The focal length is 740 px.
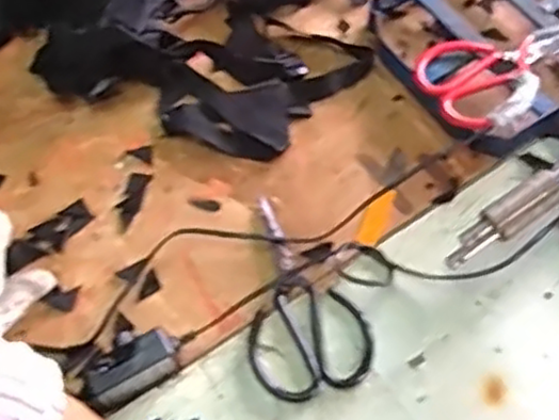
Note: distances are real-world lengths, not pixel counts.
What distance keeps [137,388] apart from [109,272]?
0.117 metres

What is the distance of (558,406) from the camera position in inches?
24.00

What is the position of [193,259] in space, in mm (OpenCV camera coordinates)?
(-77, 44, 683)

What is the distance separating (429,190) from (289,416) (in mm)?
247

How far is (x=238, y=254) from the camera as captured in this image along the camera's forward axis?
68.3cm

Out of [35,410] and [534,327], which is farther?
[534,327]

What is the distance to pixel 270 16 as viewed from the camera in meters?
0.813

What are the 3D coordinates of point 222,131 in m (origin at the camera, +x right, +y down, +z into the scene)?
(-0.057, -0.079, 0.746)

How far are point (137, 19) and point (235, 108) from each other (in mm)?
133

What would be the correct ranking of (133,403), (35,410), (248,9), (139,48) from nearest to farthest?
(35,410) → (133,403) → (139,48) → (248,9)

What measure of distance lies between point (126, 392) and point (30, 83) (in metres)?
0.359

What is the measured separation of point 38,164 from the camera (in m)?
0.742

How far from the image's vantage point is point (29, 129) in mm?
764

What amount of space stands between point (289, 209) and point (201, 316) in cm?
12.8

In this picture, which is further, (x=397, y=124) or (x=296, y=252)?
(x=397, y=124)

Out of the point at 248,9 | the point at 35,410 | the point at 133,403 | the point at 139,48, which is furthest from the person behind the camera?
the point at 248,9

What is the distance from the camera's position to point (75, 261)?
68.5cm

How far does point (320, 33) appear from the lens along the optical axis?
81.2cm

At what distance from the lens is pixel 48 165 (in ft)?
2.429

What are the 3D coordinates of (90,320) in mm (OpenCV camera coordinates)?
(-162, 94, 658)

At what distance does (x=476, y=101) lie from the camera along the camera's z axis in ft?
2.318

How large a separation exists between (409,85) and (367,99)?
1.84 inches

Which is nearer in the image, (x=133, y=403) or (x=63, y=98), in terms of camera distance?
(x=133, y=403)
